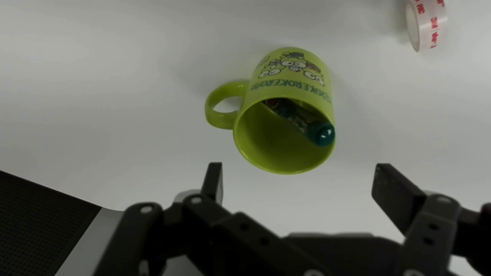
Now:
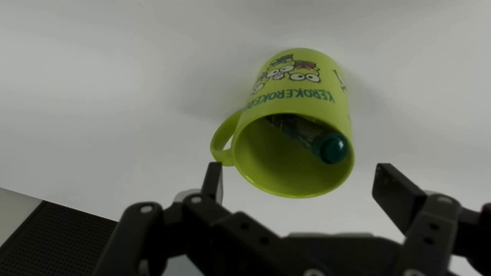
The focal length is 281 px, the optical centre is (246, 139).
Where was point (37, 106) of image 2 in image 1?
[3, 73]
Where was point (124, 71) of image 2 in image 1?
[97, 53]
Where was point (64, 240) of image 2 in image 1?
[7, 213]
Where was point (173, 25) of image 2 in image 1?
[148, 20]
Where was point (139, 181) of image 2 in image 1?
[98, 156]
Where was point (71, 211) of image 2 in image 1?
[18, 185]
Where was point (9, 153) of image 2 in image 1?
out of view
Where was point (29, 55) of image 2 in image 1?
[3, 24]
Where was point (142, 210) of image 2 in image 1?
on the gripper
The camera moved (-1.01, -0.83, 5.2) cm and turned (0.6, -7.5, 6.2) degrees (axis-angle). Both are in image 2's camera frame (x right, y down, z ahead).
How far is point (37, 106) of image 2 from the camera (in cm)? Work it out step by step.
Same point in image 1: (3, 73)
Lens distortion: small
With the camera's turn undone = (3, 73) rotated by (-0.6, 7.5, -6.2) degrees = (57, 104)
Disparity in x = 57 - 37 = 20 px
Pixels from centre = 57 - 246 = -189 px
Depth = (focal length * move right - pixels from centre * move ahead) / disparity = (281 * (-1.01) - (-189) * 5.2) / 20 = (-283.81 - (-982.8)) / 20 = 698.99 / 20 = 34.9 cm
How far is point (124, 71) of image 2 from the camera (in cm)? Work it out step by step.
Same point in image 1: (97, 53)
Lens distortion: small
With the camera's turn undone = (97, 53) rotated by (-0.6, 7.5, -6.2) degrees = (134, 75)
Disparity in x = 134 - 124 = 10 px
Pixels from centre = 134 - 246 = -112 px
Depth = (focal length * move right - pixels from centre * move ahead) / disparity = (281 * (-1.01) - (-112) * 5.2) / 10 = (-283.81 - (-582.4)) / 10 = 298.59 / 10 = 29.9 cm
